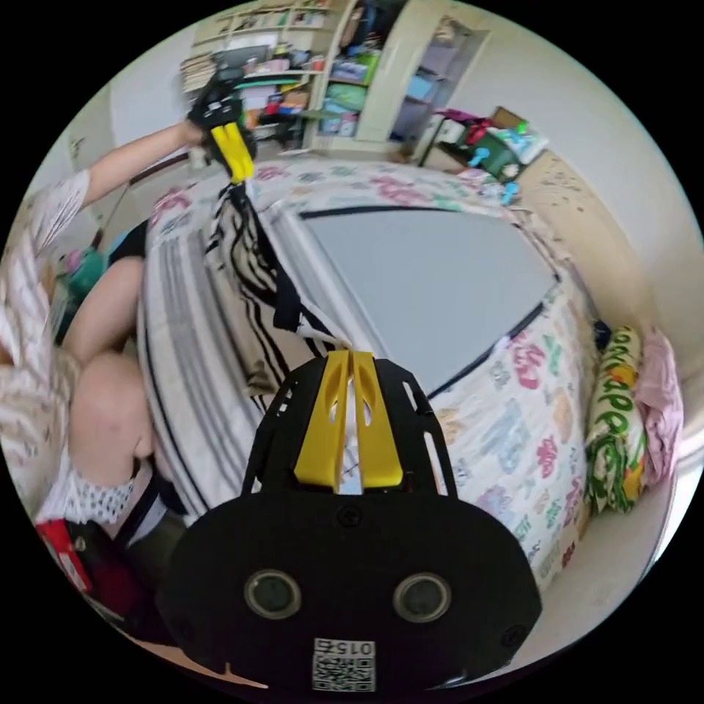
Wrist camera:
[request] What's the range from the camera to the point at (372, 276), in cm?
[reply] 52.2 cm.
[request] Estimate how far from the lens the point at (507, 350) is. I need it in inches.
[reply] 23.1 in.
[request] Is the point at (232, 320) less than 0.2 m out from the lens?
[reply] No.
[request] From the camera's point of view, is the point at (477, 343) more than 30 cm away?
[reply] Yes.
